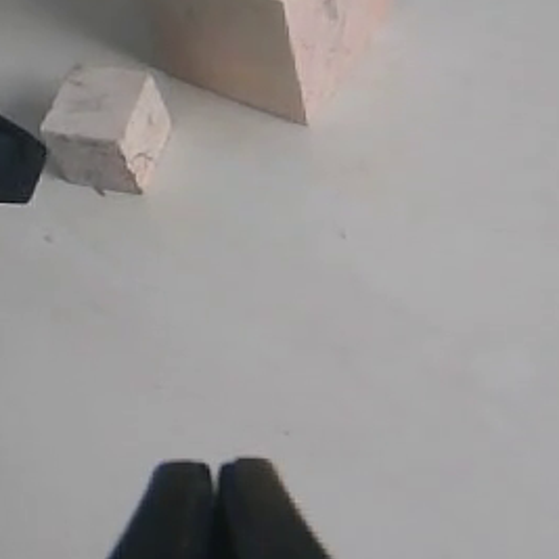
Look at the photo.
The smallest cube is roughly 2.1 inches across.
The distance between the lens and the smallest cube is 17.1 inches.
